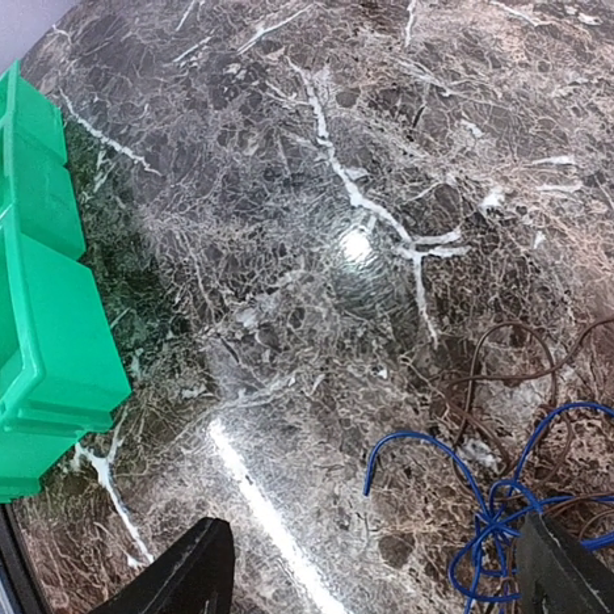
With the gripper at the image centre, which of its sides is more likely to bump the green tray located at (46, 377), left or right?
left
Would a person facing the camera need to reach to their right to get the green tray located at (46, 377)?
yes
